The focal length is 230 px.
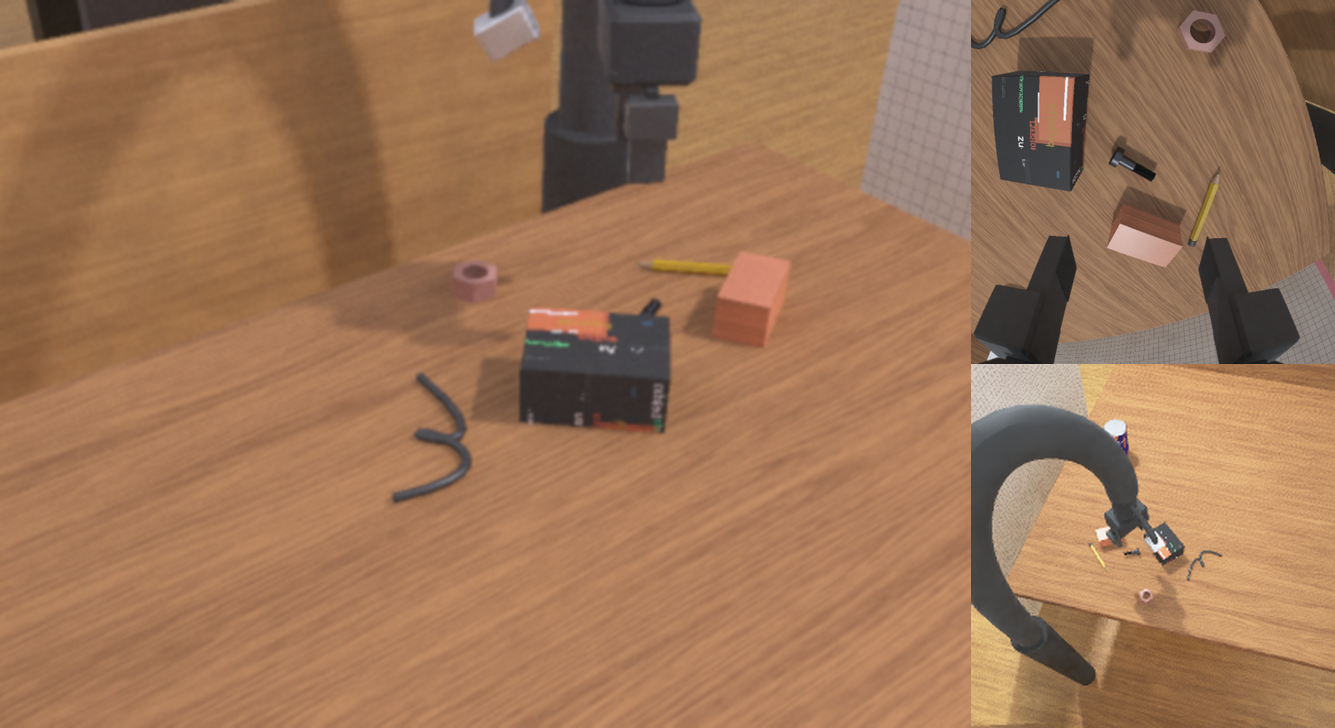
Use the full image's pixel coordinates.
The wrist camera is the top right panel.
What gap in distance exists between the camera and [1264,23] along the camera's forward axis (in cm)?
15.9

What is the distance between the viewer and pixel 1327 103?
582 mm

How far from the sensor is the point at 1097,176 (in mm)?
234

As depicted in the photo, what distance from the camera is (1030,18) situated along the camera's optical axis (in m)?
0.149

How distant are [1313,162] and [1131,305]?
1.119 feet

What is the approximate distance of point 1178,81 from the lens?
189mm

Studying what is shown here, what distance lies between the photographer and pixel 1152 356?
20.81 inches

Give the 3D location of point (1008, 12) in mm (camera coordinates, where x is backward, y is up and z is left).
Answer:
(-147, 159, 131)

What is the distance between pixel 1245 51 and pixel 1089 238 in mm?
266

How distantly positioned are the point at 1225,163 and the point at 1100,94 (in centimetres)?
13.8

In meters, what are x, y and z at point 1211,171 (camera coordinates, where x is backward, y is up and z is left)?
(-0.232, 0.011, -0.059)

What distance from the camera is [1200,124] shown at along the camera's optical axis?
208mm

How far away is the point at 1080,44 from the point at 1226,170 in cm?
18.4

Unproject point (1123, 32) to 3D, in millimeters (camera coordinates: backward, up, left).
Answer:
(-167, 125, 23)

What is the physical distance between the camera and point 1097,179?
9.28 inches

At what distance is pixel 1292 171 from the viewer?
0.231 meters
